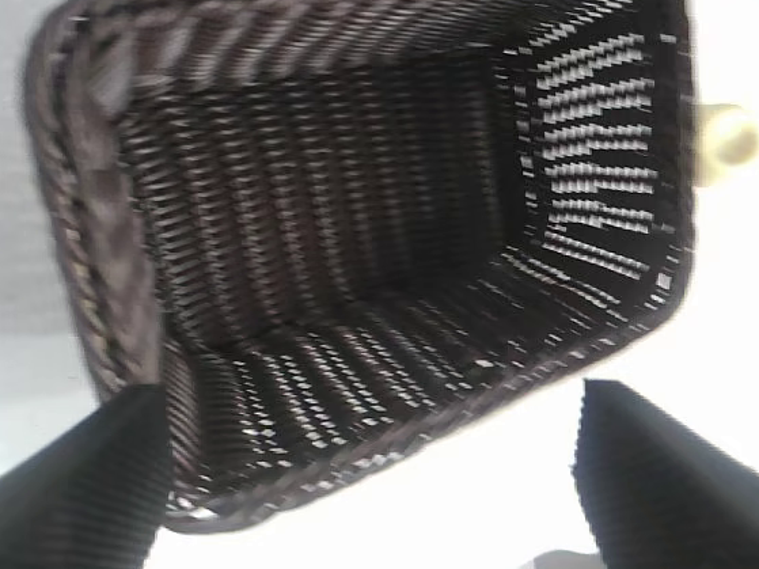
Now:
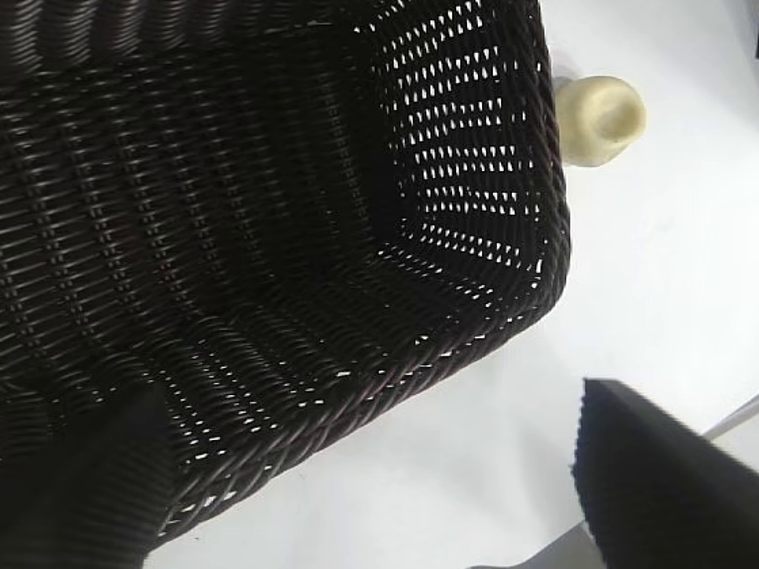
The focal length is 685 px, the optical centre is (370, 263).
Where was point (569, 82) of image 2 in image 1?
hidden
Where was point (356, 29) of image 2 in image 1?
[507, 53]
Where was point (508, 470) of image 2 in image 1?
hidden
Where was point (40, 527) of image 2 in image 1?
on the gripper
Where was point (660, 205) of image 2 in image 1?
out of view
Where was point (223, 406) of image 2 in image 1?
[391, 377]
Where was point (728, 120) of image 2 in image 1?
out of view
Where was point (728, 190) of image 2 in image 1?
out of view
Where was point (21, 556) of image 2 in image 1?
on the gripper
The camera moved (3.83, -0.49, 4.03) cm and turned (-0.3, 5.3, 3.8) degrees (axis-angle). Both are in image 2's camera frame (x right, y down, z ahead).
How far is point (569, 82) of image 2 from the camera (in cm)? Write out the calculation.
Same point in image 1: hidden, so can't triangulate
Estimated depth ≈ 47.0 cm
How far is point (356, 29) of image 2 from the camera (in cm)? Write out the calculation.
Same point in image 1: (507, 53)
Lens distortion: small
Without the rotation = (507, 53) rotated by (0.3, -5.3, -3.8) degrees = (428, 45)
Disparity in x = 428 - 356 = 72 px
Pixels from centre = 428 - 370 = 58 px
Depth = (focal length · move right - pixels from centre · move ahead) / disparity = (685 · 3.83 - 58 · 4.03) / 72 = (2623.55 - 233.74) / 72 = 2389.81 / 72 = 33.2 cm
